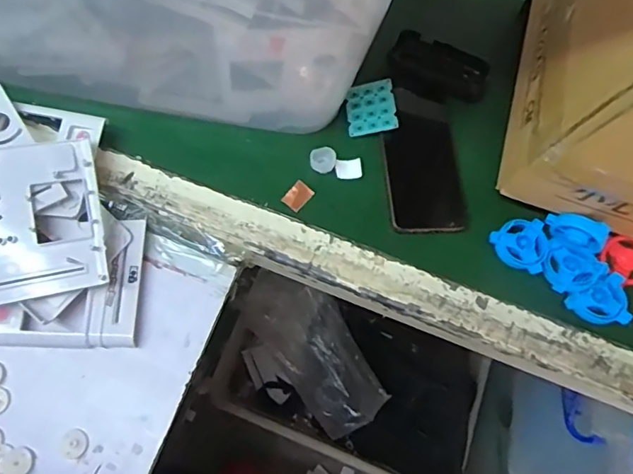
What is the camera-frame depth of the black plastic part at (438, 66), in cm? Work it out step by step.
Opposite edges: (388, 53), (484, 91)
Actual size parallel to the image plane ~ 11.5 cm
Apparent size = sqrt((484 - 388)**2 + (91 - 53)**2) = 103 px
Focal length ~ 520 px
Distance from the camera = focal length * actual size / apparent size = 520 * 11.5 / 103 = 58.1 cm
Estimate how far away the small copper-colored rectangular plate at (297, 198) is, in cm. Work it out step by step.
Opposite edges: (307, 185), (287, 207)
Actual size parallel to the image plane ~ 3.0 cm
Apparent size = sqrt((307 - 287)**2 + (207 - 185)**2) = 30 px
Distance from the camera = focal length * actual size / apparent size = 520 * 3.0 / 30 = 52.0 cm
